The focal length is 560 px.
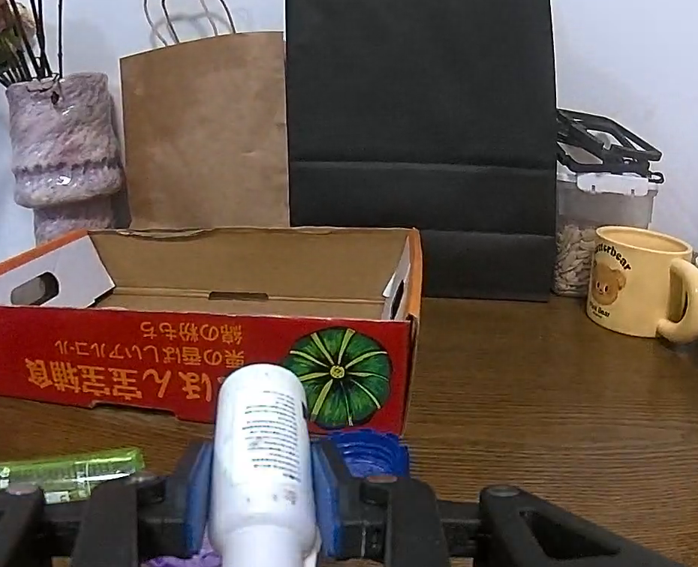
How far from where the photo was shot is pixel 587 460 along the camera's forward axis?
0.273 m

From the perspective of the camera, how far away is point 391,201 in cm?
52.0

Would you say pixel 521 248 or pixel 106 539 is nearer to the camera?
pixel 106 539

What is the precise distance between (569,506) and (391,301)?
24.4 centimetres

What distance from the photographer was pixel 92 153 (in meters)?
0.563

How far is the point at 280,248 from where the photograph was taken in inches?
19.87

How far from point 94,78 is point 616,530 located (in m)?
0.628

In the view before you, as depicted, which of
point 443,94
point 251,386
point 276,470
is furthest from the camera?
point 443,94

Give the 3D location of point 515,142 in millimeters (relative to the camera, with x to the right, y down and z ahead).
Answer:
(156, -130, 488)

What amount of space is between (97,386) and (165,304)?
7.93 inches

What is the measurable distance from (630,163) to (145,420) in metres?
0.476

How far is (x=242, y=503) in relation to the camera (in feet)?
0.353

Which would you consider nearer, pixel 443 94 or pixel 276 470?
pixel 276 470

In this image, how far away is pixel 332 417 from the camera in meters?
0.295

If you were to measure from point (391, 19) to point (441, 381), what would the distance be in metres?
0.330

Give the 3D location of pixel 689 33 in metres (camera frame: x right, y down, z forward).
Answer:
(0.416, -0.299, 0.526)

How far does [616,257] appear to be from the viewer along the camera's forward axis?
0.436 metres

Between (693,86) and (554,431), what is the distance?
0.501m

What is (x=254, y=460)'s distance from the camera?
119 mm

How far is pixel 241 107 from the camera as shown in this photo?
22.02 inches

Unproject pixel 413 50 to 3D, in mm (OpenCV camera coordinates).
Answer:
(65, -214, 483)

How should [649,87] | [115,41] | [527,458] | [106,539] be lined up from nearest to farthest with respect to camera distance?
[106,539], [527,458], [649,87], [115,41]
